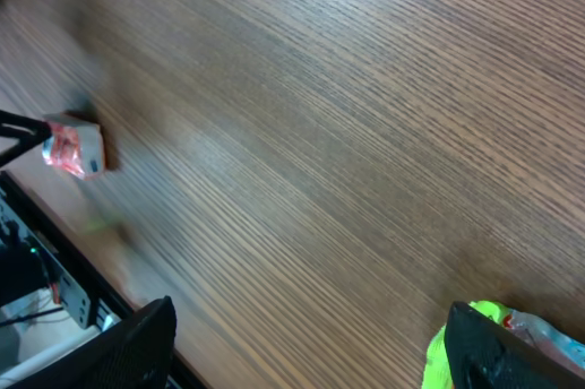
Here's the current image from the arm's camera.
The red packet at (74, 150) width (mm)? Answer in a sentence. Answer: In reality, the red packet at (74, 150) is 59 mm wide.
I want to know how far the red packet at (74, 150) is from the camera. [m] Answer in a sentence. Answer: From the viewpoint of this photo, the red packet at (74, 150) is 0.34 m away.
